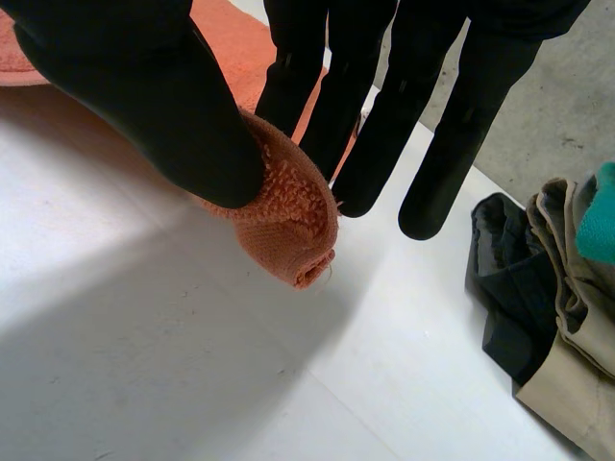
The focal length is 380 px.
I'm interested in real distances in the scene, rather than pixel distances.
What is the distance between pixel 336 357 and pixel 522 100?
21.15 inches

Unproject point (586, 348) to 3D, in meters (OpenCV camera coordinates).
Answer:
(0.144, 0.062, 0.192)

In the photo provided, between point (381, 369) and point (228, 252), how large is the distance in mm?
89

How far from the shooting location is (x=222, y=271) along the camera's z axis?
0.544 ft

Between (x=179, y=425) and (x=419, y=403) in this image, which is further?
(x=419, y=403)

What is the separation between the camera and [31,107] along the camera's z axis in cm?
17.1

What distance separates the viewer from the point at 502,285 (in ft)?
0.796

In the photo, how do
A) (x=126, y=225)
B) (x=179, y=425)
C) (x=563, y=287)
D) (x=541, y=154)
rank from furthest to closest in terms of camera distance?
(x=541, y=154), (x=563, y=287), (x=126, y=225), (x=179, y=425)

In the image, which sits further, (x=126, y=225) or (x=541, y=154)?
(x=541, y=154)

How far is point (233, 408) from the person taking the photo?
127 mm

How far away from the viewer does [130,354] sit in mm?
122

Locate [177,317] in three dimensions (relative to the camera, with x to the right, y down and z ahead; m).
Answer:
(-0.047, 0.033, 0.139)

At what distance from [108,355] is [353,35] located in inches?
4.97

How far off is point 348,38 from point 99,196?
0.385 ft

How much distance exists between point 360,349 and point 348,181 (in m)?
0.088

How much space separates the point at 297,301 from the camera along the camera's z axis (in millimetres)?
178

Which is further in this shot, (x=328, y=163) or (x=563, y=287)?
(x=563, y=287)

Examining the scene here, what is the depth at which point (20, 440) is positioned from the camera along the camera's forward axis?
94mm

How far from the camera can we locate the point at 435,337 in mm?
213

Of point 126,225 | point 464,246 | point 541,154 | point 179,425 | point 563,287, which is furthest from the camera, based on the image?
point 541,154

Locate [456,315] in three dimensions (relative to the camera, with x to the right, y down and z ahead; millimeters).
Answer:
(97, 56, 240)

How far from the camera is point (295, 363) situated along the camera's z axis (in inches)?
6.01

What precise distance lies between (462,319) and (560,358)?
2.19 inches
